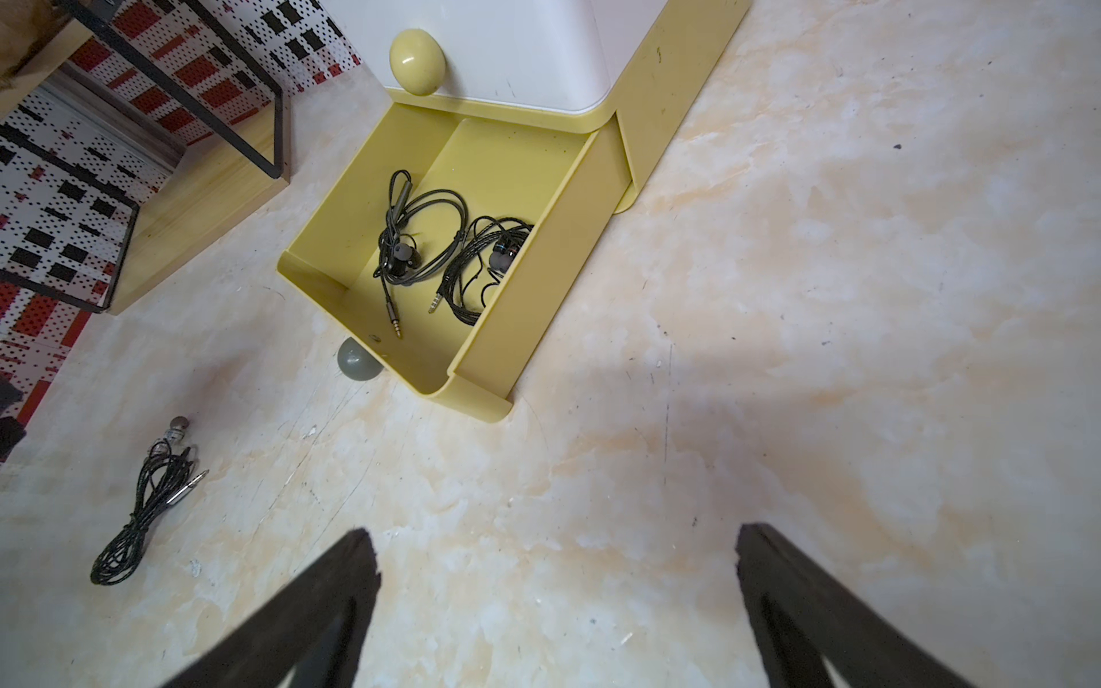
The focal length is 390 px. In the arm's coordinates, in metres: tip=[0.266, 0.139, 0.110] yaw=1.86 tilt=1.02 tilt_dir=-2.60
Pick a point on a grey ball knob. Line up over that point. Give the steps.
Grey ball knob: pixel (361, 366)
Spot straight below the gripper: (637, 563)
Offset right in the picture ≈ -0.161 m
Offset up in the picture ≈ 0.101 m
Picture right, in the arm's axes = (cos(yaw), sin(yaw)) = (cos(1.86), sin(1.86)) = (-0.285, 0.958)
Picture up, in the arm's axes = (-sin(yaw), cos(yaw)) = (-0.958, -0.285)
Move = offset right * picture right + offset up * picture up = -0.161 * (-0.285, 0.958) + 0.101 * (-0.958, -0.285) = (-0.051, -0.183) m
New position = tip + move = (0.266, 0.139) + (-0.051, -0.183) = (0.215, -0.044) m
Distance to move = sqrt((-0.051)^2 + (-0.183)^2) = 0.190 m
Lined up before moving (within 0.02 m)? 0.190 >= 0.02, so no
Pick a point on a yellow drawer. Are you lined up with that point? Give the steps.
Yellow drawer: pixel (518, 163)
Spot straight below the gripper: (637, 563)
Offset right in the picture ≈ -0.067 m
Offset up in the picture ≈ 0.259 m
Picture right, in the arm's axes = (cos(yaw), sin(yaw)) = (cos(1.86), sin(1.86)) = (-0.285, 0.958)
Picture up, in the arm's axes = (-sin(yaw), cos(yaw)) = (-0.958, -0.285)
Move = offset right * picture right + offset up * picture up = -0.067 * (-0.285, 0.958) + 0.259 * (-0.958, -0.285) = (-0.229, -0.138) m
New position = tip + move = (0.266, 0.139) + (-0.229, -0.138) = (0.037, 0.001) m
Distance to move = sqrt((-0.229)^2 + (-0.138)^2) = 0.267 m
Lined up (within 0.02 m)? 0.267 >= 0.02, so no
